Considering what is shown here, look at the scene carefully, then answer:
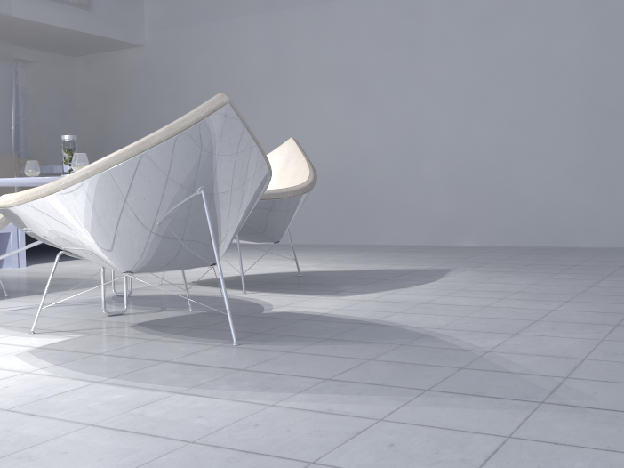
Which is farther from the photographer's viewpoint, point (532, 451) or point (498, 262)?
point (498, 262)

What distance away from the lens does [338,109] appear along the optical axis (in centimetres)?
693

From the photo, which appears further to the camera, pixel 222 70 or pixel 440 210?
pixel 222 70

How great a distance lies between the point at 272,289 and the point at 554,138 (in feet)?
10.6

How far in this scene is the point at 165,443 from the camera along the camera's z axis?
1432 millimetres

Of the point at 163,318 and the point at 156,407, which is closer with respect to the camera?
the point at 156,407

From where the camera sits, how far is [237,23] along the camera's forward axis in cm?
739

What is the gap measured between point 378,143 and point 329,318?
411cm

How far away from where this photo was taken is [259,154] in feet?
8.39

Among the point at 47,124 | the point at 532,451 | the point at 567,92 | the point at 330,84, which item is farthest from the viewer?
the point at 47,124

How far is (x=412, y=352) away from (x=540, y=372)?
379 mm

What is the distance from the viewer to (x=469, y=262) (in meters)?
4.96

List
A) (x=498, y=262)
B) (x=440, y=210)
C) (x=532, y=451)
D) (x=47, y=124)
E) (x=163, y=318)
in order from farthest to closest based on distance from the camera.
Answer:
(x=47, y=124) → (x=440, y=210) → (x=498, y=262) → (x=163, y=318) → (x=532, y=451)

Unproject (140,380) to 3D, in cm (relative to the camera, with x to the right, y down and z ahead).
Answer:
(-42, 36, 193)

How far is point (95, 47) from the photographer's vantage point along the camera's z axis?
793 centimetres

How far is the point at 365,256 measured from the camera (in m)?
5.56

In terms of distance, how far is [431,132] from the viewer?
6529 millimetres

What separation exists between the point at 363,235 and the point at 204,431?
5.43m

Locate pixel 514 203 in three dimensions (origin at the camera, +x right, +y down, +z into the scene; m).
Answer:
(1.59, -0.24, 6.24)

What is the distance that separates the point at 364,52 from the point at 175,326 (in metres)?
4.57

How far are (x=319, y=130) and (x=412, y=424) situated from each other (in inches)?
223

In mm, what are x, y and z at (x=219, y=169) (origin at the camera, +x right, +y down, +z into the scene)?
(-290, -201, 2446)

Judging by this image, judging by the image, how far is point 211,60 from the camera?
7.56 meters
